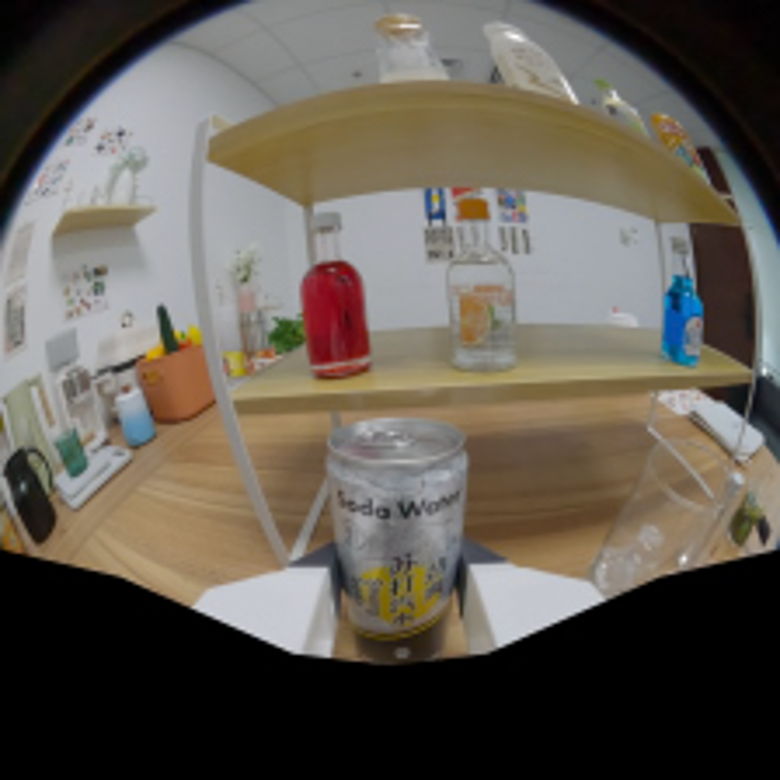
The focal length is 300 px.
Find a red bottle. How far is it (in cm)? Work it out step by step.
Pixel: (336, 318)
Edge pixels: (300, 298), (363, 291)
Size in pixels = sqrt((363 - 300)**2 + (298 - 291)**2) = 63 px
Physical size ~ 3.6 cm
Distance from the camera = focal length * physical size / size in pixels = 300 * 3.6 / 63 = 17.1 cm
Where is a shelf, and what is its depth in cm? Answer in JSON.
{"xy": [524, 363], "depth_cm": 17.1}
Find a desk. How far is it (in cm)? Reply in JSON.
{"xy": [175, 506], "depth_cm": 28.9}
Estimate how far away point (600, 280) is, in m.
1.670
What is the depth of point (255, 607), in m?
0.065
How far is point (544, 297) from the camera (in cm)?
178.0
